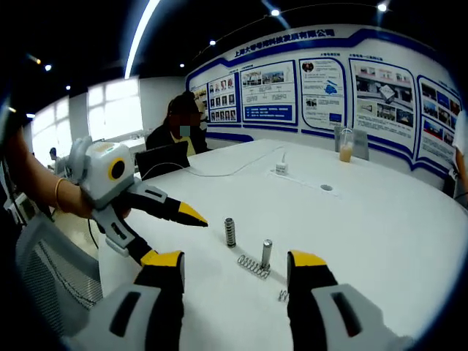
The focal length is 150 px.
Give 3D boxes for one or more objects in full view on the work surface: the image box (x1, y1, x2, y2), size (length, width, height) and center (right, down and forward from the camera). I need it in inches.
metal pin: [261, 239, 273, 268], [0.4, 0.3, 2.2], [1.7, 4.5, 7.4] in
metal spring: [224, 218, 236, 247], [0.6, 0.4, 2.2], [-0.2, 3.8, 9.4] in

